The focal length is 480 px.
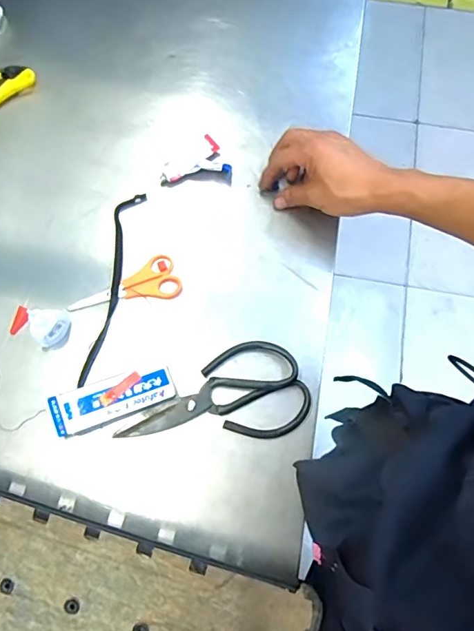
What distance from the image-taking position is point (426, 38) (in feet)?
5.71

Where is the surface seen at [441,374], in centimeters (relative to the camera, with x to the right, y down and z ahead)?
(58.2, 16.9, 139.9)

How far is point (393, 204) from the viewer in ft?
1.55

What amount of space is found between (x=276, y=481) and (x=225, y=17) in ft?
1.92

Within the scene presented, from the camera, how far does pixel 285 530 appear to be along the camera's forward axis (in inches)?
18.24

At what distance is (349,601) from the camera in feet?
1.31

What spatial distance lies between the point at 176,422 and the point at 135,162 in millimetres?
310

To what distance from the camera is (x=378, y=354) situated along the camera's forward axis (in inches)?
55.76

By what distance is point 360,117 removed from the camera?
164.0cm

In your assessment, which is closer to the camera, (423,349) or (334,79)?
(334,79)

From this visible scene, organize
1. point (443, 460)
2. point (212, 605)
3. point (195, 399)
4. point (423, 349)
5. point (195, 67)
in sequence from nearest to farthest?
point (443, 460)
point (212, 605)
point (195, 399)
point (195, 67)
point (423, 349)

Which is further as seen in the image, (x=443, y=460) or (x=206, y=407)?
(x=206, y=407)

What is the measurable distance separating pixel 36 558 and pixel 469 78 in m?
1.90

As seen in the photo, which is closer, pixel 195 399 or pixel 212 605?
pixel 212 605

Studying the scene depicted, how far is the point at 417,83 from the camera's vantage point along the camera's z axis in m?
1.67

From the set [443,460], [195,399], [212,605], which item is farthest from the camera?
[195,399]

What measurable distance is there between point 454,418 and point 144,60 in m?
0.55

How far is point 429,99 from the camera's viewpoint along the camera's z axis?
1662 mm

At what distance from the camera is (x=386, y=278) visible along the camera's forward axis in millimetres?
1478

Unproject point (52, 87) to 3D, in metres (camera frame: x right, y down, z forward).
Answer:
(-0.234, -0.289, 0.587)

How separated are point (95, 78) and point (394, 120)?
1.32m

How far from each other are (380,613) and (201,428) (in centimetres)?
23.3

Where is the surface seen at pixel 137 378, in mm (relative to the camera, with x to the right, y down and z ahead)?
(-101, 64, 476)
